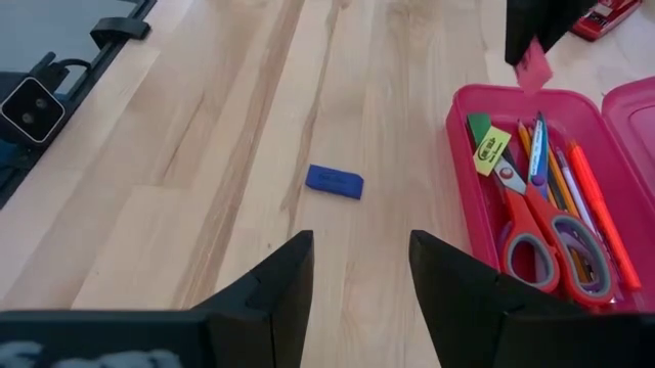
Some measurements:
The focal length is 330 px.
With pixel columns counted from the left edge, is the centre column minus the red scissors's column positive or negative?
negative

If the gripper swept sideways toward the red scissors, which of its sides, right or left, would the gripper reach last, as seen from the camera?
right

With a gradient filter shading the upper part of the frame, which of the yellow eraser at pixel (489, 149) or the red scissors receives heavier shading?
the yellow eraser

